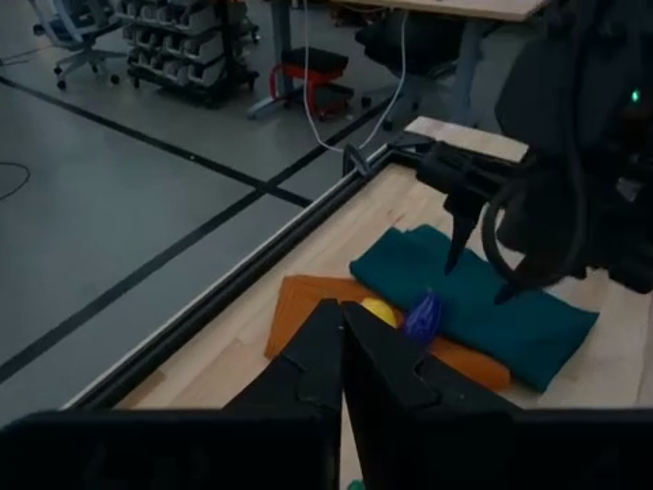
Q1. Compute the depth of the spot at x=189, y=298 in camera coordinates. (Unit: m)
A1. 1.678 m.

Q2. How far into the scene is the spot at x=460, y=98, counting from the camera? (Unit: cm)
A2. 238.9 cm.

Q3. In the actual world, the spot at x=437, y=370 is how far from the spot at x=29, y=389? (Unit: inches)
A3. 66.7 in.

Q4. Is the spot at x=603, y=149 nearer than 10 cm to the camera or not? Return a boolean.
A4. False

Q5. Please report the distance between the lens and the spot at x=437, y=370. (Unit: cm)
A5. 7.0 cm.

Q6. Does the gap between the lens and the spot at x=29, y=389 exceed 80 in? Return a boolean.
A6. False

